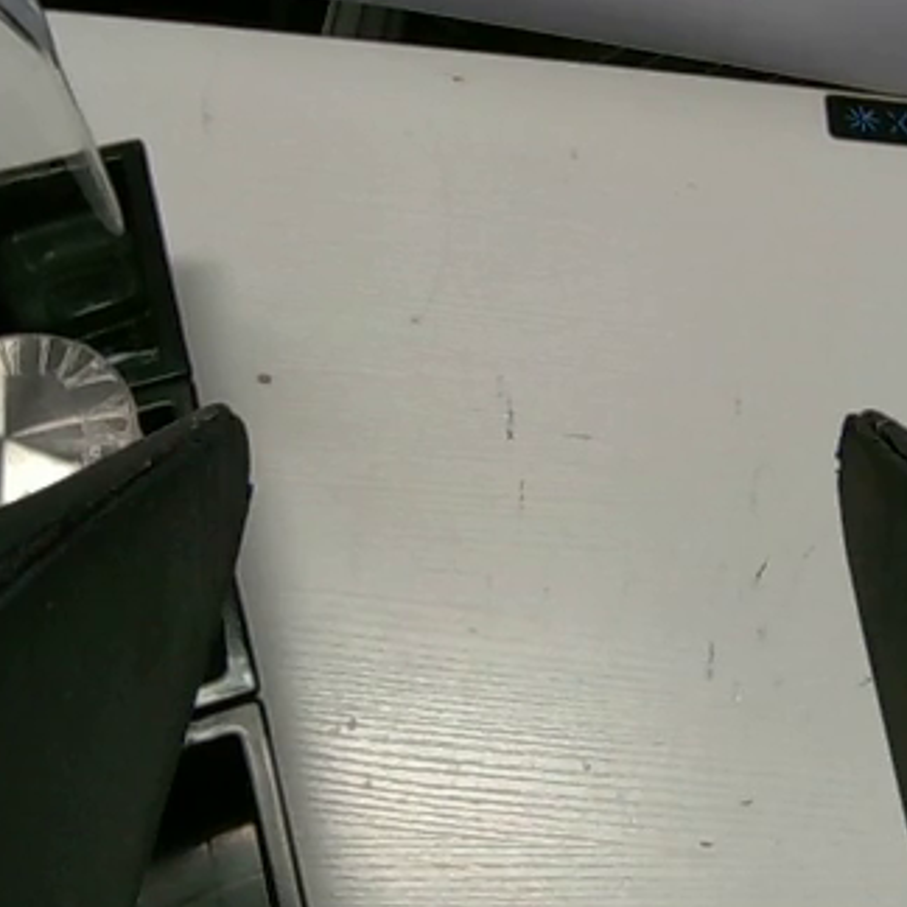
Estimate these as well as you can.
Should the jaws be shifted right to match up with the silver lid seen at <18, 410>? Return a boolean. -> False
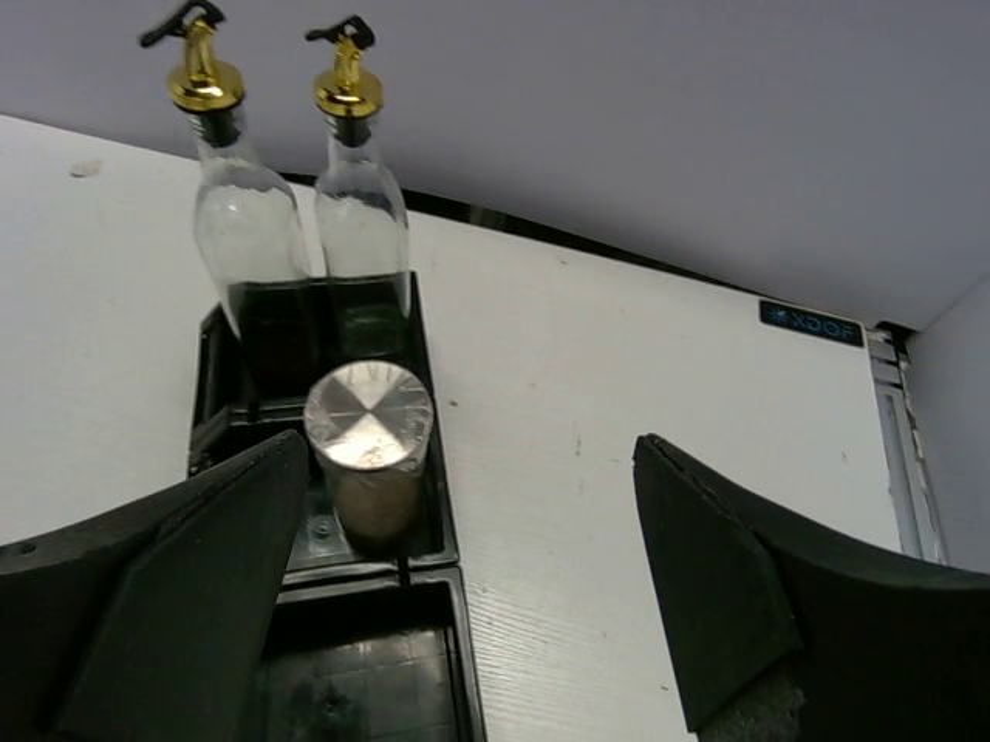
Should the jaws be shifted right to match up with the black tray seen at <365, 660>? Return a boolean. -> False
